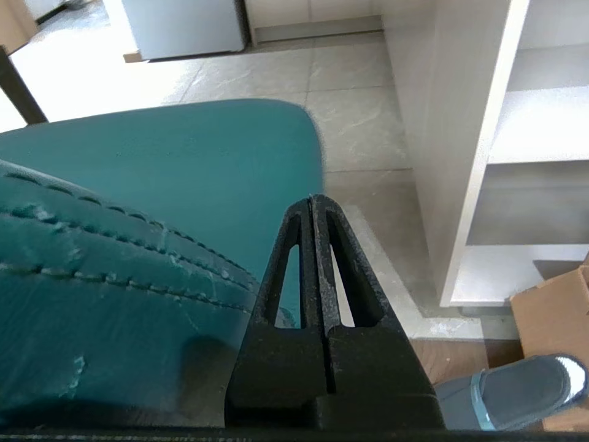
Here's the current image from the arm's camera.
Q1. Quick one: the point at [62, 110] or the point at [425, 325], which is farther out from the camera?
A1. the point at [62, 110]

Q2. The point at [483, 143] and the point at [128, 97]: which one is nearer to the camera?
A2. the point at [483, 143]

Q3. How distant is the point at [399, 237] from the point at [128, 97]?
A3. ~62.7 in

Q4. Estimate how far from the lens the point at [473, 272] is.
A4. ~33.5 in

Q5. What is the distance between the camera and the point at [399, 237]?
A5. ~42.7 in

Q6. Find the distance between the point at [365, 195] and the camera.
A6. ~48.4 in

